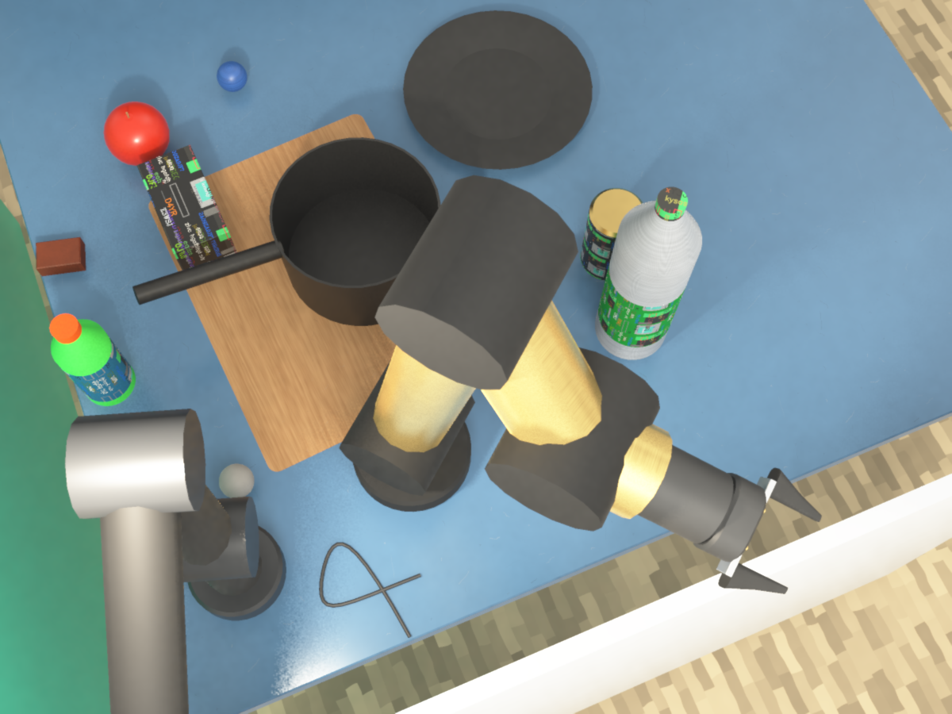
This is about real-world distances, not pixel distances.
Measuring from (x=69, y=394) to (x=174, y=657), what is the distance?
1.559 meters

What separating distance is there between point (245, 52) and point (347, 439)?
2.092 ft

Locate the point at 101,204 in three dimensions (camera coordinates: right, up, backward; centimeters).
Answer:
(-48.0, 19.6, -146.5)

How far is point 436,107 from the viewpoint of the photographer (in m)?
1.513

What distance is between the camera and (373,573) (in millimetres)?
1286

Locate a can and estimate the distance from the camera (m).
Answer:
[604,228], 1.318 m

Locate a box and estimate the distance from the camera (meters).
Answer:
(186, 208), 1.378 meters

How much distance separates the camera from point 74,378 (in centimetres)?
128.3

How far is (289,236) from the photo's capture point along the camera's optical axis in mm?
1429

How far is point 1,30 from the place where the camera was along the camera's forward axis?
1565 millimetres

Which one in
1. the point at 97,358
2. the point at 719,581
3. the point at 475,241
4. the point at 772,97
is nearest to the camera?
the point at 475,241

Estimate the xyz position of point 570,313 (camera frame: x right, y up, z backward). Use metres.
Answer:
(0.117, 0.053, -1.411)

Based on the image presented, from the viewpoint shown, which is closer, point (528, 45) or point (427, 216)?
point (427, 216)

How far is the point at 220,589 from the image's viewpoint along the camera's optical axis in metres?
1.218

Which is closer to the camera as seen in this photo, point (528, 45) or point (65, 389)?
point (528, 45)

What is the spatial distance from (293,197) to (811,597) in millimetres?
1060

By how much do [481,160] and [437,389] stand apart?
1.963 feet

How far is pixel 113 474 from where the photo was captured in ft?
2.804

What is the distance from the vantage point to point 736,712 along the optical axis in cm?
213.4
